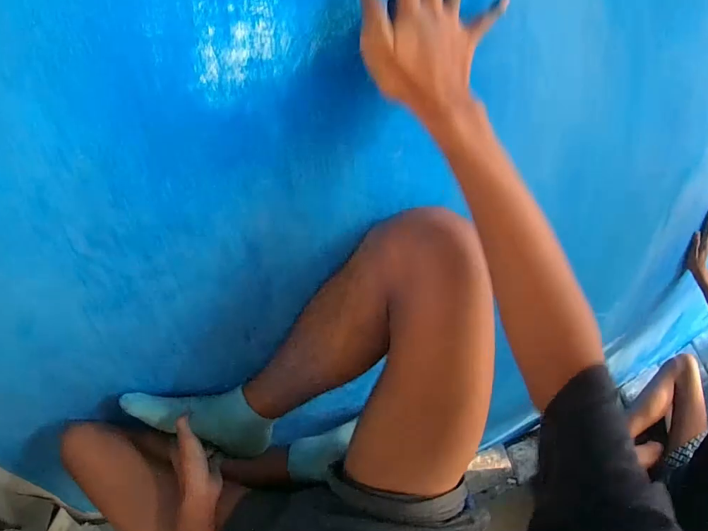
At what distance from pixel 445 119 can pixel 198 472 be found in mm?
488

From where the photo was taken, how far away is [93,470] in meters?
0.517

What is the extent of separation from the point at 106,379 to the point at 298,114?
1.532 feet

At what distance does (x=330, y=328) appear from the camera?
0.485 meters

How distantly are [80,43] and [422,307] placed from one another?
0.374 m

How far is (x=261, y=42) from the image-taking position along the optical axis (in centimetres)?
31.7

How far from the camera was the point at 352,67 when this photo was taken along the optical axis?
353mm

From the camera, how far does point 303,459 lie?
58.8 centimetres

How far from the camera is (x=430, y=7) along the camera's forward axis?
12.14 inches

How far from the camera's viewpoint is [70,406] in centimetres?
57.6

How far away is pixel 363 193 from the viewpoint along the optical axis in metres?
0.446

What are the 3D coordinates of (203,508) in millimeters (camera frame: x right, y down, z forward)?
(-165, 311, 462)

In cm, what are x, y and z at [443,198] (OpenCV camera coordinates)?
(10.1, -7.1, 46.9)

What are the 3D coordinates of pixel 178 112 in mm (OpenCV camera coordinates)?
(-147, -133, 336)

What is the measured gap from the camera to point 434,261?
1.261 feet

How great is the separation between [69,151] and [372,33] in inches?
11.37
